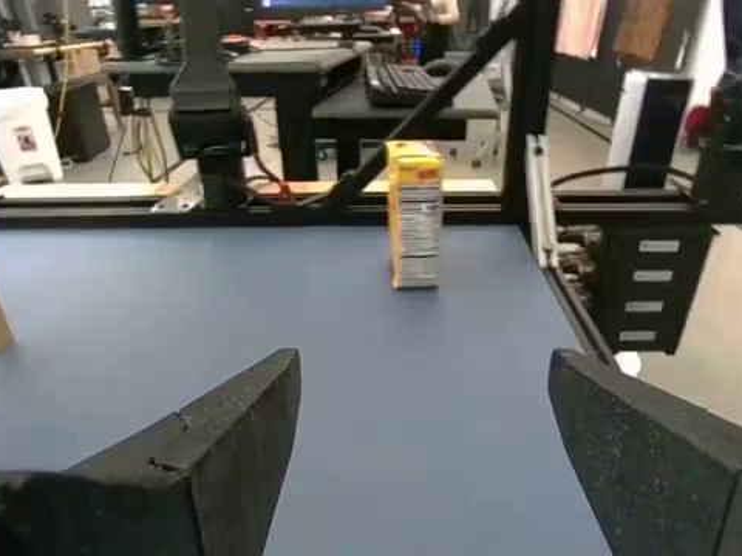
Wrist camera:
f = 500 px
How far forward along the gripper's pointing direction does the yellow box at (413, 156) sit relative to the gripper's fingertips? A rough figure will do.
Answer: About 0.33 meters along the axis.
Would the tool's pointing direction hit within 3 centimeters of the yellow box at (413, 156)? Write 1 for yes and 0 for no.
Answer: 1
